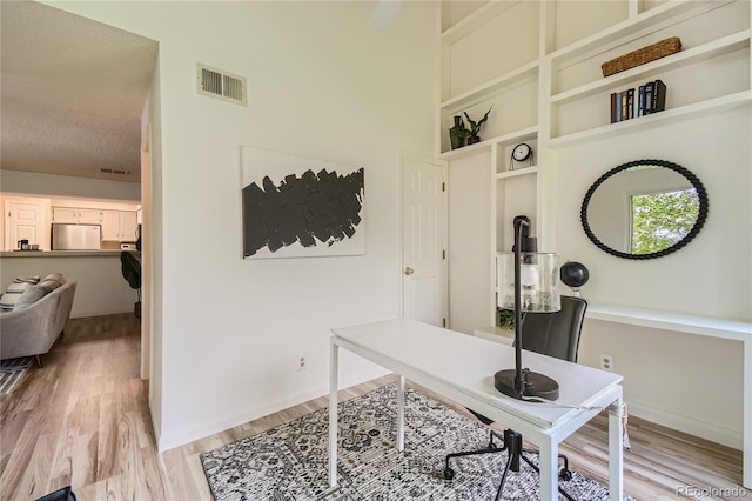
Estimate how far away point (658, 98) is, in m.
2.19
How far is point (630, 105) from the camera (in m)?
2.31
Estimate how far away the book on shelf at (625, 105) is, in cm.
233.2
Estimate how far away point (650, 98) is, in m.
2.23
